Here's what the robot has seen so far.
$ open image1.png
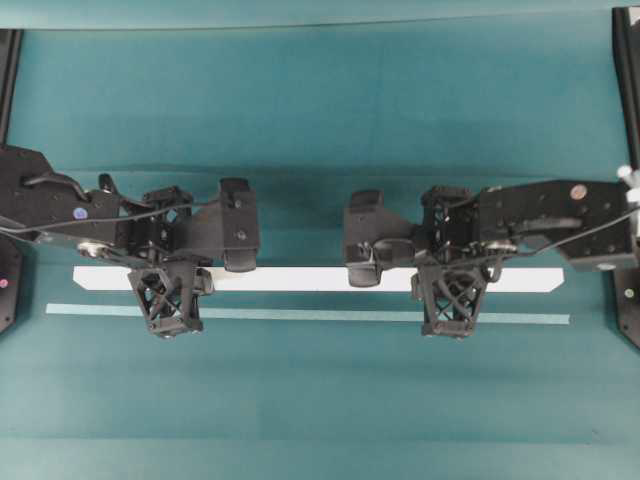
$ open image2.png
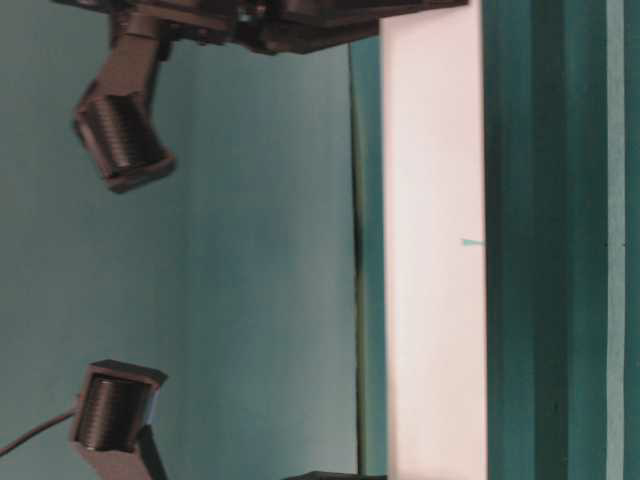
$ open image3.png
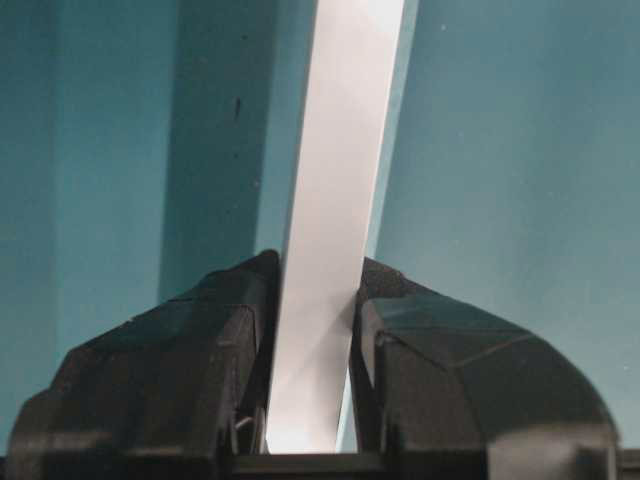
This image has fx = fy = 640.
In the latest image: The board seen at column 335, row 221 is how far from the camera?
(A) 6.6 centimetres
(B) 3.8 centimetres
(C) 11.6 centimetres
(C)
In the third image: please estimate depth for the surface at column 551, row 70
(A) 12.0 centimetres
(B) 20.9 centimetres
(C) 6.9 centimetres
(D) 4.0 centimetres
(B)
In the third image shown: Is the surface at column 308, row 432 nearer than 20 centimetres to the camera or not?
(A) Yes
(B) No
(A)
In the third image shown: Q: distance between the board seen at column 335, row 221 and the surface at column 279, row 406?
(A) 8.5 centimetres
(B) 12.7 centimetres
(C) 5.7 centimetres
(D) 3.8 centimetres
(D)
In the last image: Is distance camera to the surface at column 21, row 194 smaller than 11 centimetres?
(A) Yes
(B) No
(B)
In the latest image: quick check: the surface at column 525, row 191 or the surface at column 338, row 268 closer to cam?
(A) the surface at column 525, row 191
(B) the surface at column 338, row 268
(B)
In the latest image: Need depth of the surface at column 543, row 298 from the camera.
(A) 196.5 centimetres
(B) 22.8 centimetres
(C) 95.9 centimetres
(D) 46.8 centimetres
(B)
